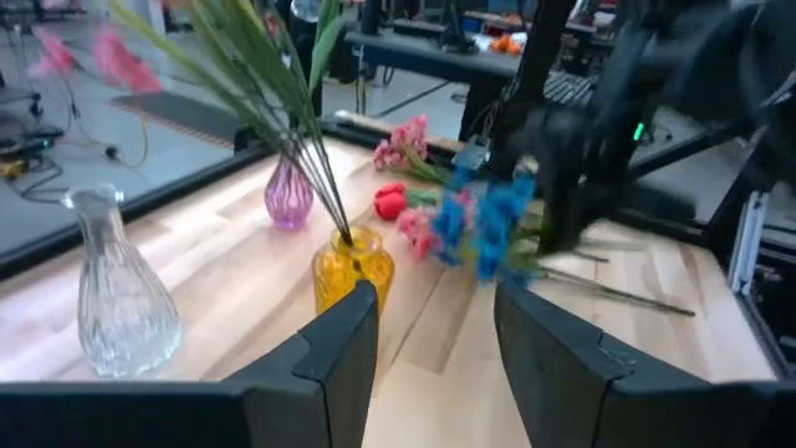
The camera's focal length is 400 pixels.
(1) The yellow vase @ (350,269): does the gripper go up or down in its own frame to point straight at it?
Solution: Down
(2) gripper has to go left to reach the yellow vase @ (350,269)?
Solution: Yes
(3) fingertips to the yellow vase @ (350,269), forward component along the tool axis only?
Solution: 0.204 meters
